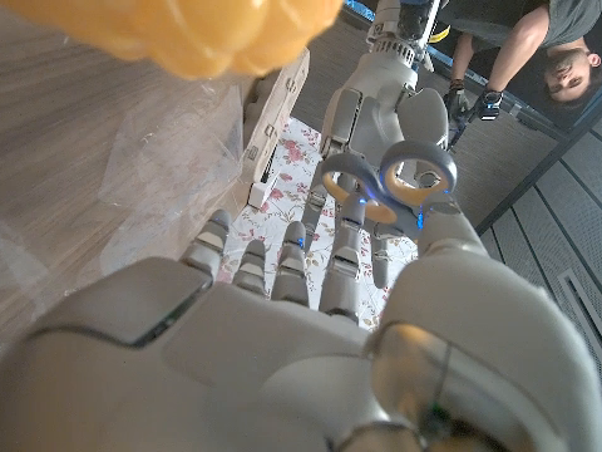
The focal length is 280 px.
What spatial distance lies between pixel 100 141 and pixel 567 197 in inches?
88.66

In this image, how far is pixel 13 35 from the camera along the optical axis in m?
0.18

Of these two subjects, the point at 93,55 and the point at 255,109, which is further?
the point at 255,109

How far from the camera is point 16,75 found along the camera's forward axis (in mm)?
186

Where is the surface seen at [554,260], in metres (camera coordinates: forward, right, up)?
(1.497, 1.474, -0.185)

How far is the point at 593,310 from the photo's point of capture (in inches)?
46.83

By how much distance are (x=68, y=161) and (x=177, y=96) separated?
0.14 m

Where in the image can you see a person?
(567, 80)

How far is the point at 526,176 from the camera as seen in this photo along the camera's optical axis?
1.94 metres

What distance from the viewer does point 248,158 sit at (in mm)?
547

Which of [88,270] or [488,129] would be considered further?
[488,129]

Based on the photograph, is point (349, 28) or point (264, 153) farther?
point (349, 28)

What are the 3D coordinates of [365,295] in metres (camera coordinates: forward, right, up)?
(0.817, 0.196, -0.194)

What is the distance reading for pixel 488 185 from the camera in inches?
80.23

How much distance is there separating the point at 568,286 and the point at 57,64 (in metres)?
1.99

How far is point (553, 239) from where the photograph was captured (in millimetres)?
1566

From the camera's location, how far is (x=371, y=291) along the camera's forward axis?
0.83 m

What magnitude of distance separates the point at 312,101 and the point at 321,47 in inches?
12.31
